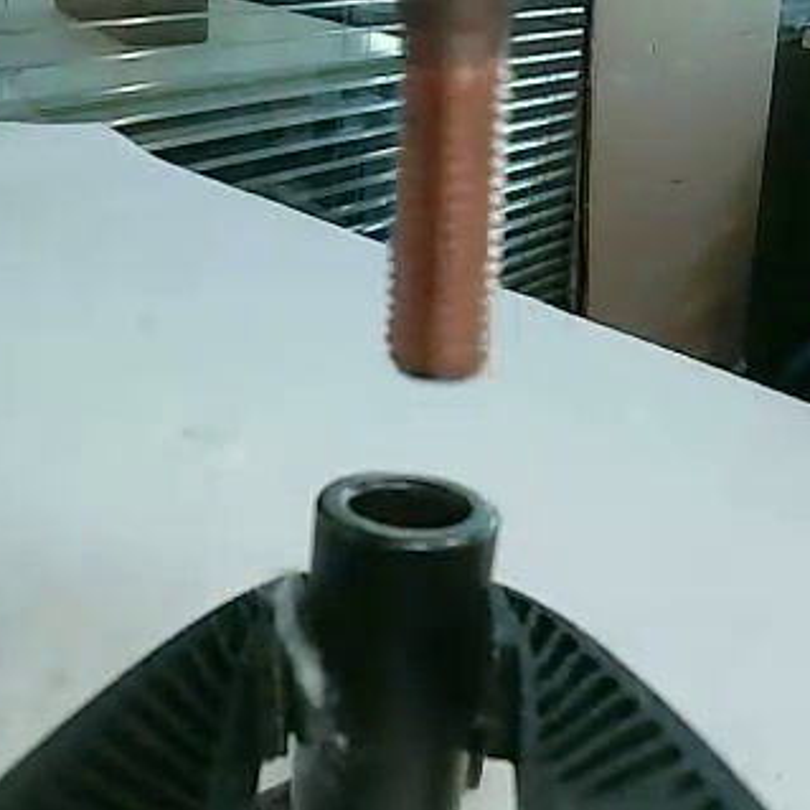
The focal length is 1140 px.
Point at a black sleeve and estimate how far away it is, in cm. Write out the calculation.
Location: (402, 666)
Edge pixels: (286, 654), (491, 669)
Size in pixels = √((491 − 286)² + (669 − 654)²) = 206 px
Physical size ≈ 2.2 cm
Distance = focal length × physical size / size in pixels = 1140 × 2.2 / 206 = 12.2 cm
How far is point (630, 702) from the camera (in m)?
0.111
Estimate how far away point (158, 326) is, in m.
0.473
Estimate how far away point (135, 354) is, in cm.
44.7
